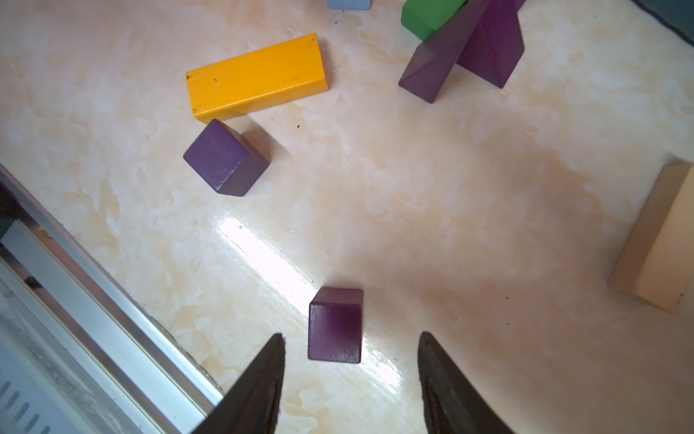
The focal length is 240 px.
In standard image coordinates, is the x value of the purple brick located at (492, 51) less than half the image width?
=> no
Would the claim 'the purple brick located at (492, 51) sits to the left of the long yellow block located at (278, 74) from the camera's view' be a mistake?
=> yes
